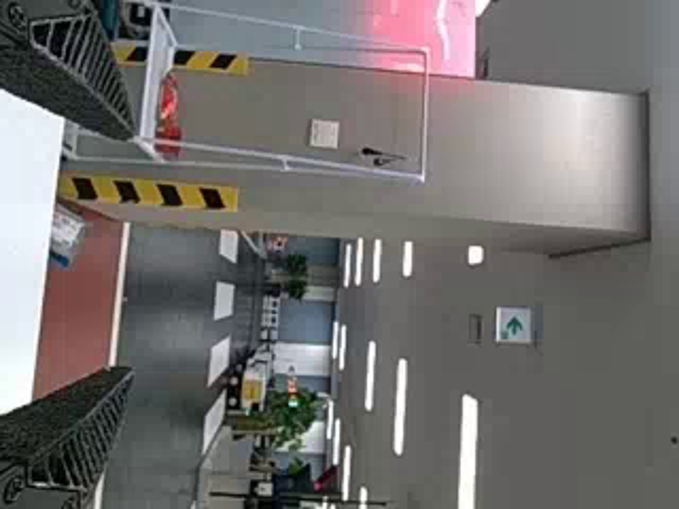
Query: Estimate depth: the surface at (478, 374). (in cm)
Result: 396.4
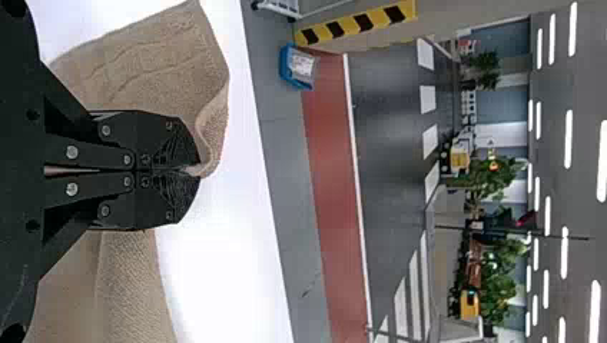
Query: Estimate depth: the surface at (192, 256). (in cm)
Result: 42.3
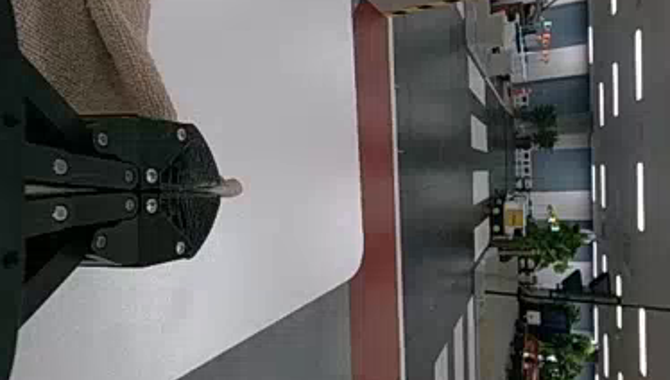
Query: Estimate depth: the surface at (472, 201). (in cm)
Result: 628.2
